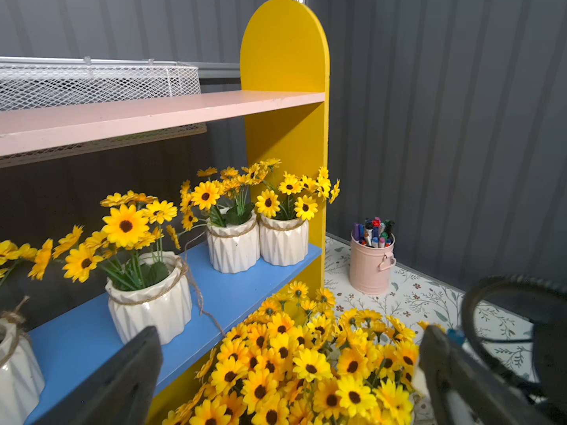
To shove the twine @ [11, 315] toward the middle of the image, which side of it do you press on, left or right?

Left

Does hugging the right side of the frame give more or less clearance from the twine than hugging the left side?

More

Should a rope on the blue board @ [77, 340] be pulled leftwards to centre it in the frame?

No

